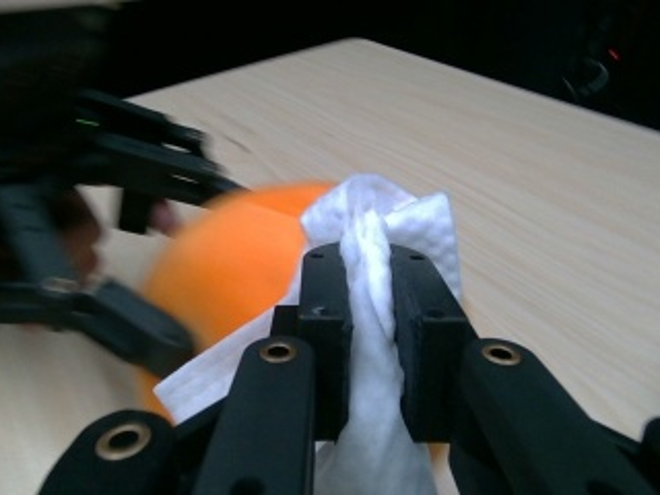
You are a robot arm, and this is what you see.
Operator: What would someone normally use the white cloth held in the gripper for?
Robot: Wiping things clean
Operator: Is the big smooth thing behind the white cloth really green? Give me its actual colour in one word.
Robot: Orange
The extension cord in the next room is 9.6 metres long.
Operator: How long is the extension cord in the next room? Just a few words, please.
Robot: 9.6 metres
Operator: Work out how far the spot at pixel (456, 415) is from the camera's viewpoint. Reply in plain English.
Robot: Roughly 2.8 inches.
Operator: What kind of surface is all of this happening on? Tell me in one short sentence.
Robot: It's happening over a pale, wood-grained tabletop.
